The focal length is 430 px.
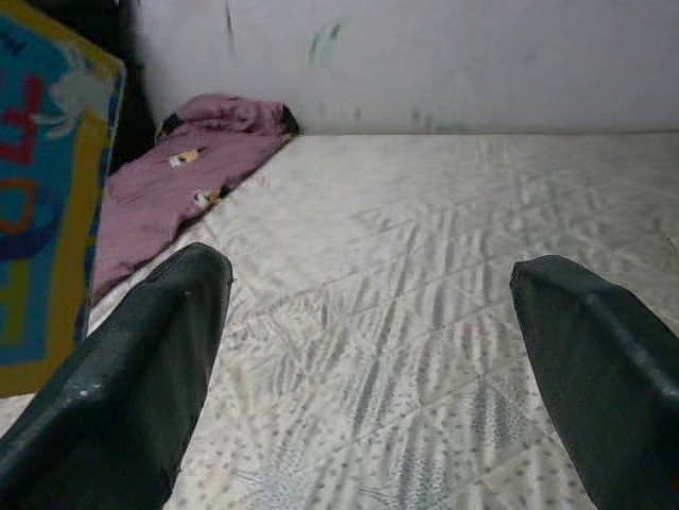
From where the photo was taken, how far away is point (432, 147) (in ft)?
4.075

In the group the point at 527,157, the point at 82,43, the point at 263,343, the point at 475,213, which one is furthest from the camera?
the point at 527,157

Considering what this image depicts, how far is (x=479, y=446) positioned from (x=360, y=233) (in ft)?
1.603

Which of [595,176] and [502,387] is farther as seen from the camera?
[595,176]

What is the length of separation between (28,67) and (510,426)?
532 mm

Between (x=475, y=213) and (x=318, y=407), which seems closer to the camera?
(x=318, y=407)

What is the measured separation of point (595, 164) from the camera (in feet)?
3.390

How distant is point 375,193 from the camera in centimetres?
102.2

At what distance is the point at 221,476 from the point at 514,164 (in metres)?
0.953

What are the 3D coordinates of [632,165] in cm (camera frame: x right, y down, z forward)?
(68.5, -20.1, 100.6)

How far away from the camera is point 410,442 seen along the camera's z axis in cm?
48.8

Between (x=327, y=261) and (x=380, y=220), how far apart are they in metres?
0.175

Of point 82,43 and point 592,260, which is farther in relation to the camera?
point 592,260

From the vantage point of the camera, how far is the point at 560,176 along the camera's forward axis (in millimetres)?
1001

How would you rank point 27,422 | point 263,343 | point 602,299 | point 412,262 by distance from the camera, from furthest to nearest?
1. point 412,262
2. point 263,343
3. point 602,299
4. point 27,422

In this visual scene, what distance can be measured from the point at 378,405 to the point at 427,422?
62 millimetres

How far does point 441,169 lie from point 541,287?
1054 millimetres

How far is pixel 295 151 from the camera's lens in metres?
1.334

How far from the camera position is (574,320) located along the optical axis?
77mm

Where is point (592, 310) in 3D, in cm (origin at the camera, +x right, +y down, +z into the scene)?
(4.3, 1.0, 7.3)

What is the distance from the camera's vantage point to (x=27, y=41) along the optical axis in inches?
8.33

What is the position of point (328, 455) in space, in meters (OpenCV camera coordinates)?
(-0.012, 0.228, 0.485)

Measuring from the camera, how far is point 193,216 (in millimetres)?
1007
